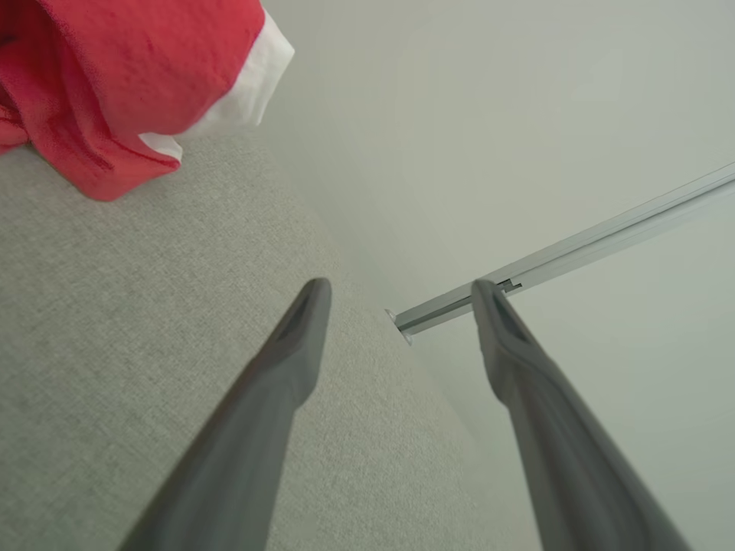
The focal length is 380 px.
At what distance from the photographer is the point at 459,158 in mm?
633

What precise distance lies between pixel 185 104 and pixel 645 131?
664 millimetres

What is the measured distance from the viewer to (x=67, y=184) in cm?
19.8

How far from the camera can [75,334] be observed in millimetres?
172

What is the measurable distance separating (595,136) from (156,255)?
0.64m

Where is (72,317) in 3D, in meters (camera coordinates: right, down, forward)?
(-0.126, 0.018, 0.173)

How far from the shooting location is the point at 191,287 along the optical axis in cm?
23.0

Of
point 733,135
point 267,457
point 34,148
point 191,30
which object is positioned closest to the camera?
point 267,457

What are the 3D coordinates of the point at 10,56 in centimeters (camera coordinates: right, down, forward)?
(-14.8, -9.1, 16.2)

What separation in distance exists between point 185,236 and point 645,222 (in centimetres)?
71.2

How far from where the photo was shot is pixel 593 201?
1.999ft

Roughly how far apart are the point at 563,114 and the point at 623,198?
18.3cm

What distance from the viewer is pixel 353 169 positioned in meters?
0.69

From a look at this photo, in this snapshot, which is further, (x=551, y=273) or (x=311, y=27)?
(x=551, y=273)

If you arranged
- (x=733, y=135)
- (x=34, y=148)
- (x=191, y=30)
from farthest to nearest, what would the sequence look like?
(x=733, y=135), (x=34, y=148), (x=191, y=30)

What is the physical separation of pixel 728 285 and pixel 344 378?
2.496ft

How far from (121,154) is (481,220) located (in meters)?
0.58

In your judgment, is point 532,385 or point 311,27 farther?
point 311,27

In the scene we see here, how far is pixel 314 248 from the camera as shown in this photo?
0.37 m

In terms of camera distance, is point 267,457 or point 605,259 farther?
point 605,259

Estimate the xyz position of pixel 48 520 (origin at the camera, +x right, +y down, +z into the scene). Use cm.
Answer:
(-11.1, 8.6, 14.0)

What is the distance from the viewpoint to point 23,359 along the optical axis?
0.505 feet

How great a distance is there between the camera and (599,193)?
23.68 inches
